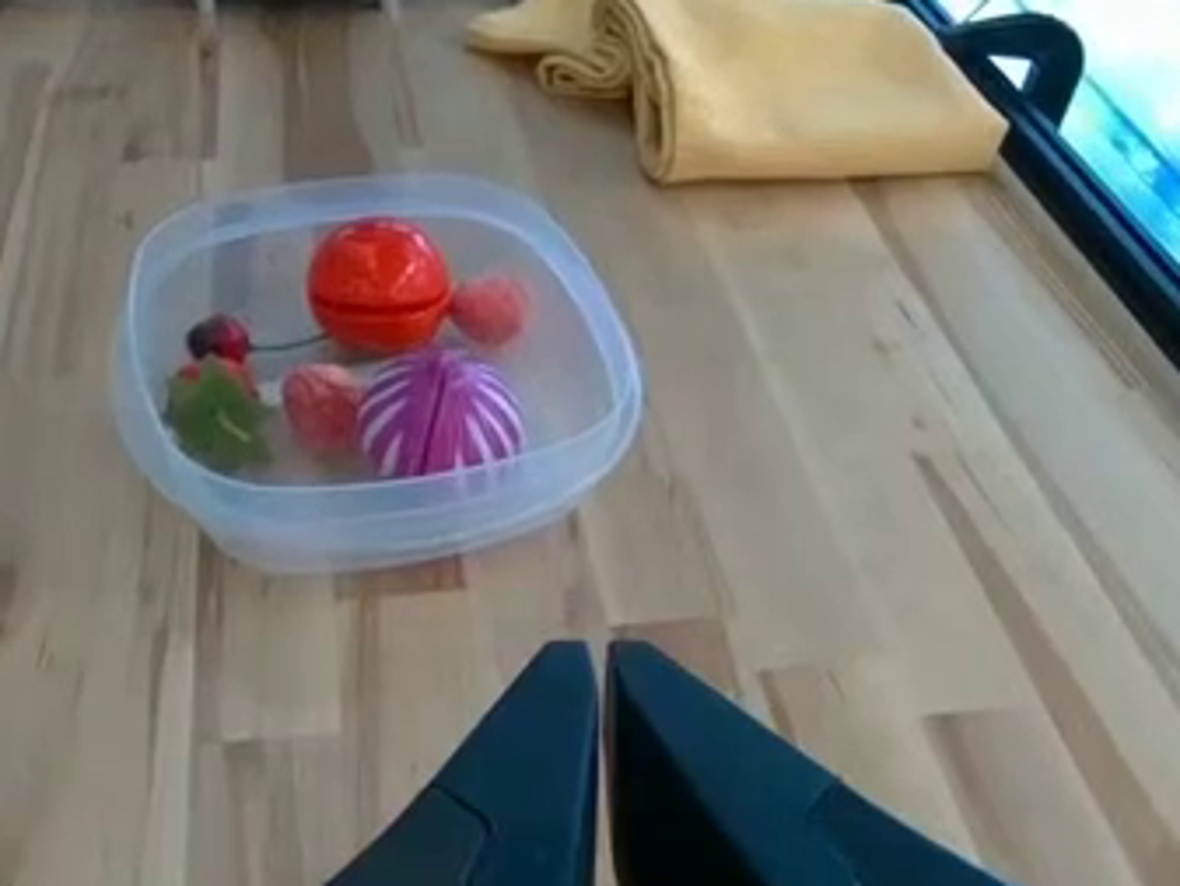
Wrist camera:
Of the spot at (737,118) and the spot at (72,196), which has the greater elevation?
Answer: spot at (737,118)
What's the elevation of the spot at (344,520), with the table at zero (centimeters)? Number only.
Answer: 2.5
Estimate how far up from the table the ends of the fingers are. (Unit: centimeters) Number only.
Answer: 20.3
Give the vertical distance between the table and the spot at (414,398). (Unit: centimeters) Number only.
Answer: 3.6
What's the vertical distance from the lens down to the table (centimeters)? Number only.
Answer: 29.4
